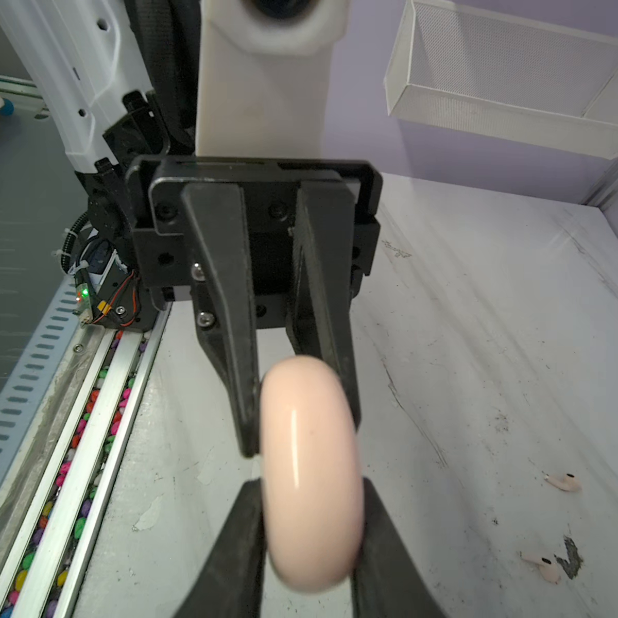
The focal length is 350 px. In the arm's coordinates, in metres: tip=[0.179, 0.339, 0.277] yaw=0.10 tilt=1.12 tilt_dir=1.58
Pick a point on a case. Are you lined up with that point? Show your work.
Case: pixel (309, 427)
Spot straight below the gripper: (305, 499)
Gap right in the picture ≈ -0.005 m
Gap up in the picture ≈ 0.008 m
Picture right, in the arm's axes = (cos(yaw), sin(yaw)) = (cos(0.10), sin(0.10)) = (0.995, 0.100)
Picture up, in the arm's axes = (-sin(yaw), cos(yaw)) = (-0.100, 0.995)
Move = gap right * picture right + gap up * picture up = -0.005 * (0.995, 0.100) + 0.008 * (-0.100, 0.995) = (-0.006, 0.007) m
Goal = tip + move = (0.179, 0.339) + (-0.006, 0.007) = (0.173, 0.346) m
Distance to move = sqrt((-0.006)^2 + 0.007^2) = 0.009 m
Lined up (within 0.02 m)? 0.009 < 0.02, so yes
